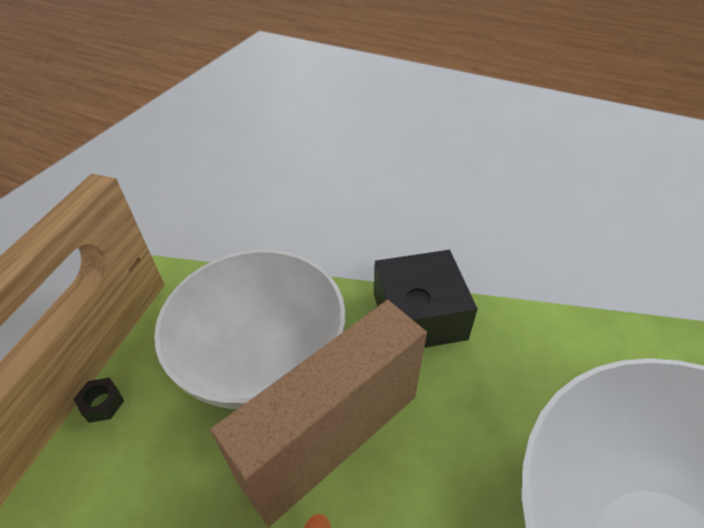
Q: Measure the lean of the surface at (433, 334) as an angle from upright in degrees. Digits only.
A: 0
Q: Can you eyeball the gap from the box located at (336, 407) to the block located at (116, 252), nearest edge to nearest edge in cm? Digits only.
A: 13.6
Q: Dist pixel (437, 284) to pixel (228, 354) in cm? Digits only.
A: 16.7
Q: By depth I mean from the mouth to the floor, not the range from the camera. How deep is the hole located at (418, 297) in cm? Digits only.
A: 0.3
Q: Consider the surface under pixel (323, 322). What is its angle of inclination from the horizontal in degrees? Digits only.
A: 49
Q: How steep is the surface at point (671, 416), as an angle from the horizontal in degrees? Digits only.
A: 55
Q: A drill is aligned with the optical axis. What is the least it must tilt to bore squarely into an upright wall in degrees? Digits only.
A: 47
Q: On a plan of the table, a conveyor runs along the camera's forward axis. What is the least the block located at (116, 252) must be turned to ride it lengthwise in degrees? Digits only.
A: 18
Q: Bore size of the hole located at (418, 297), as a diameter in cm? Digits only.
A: 1.8
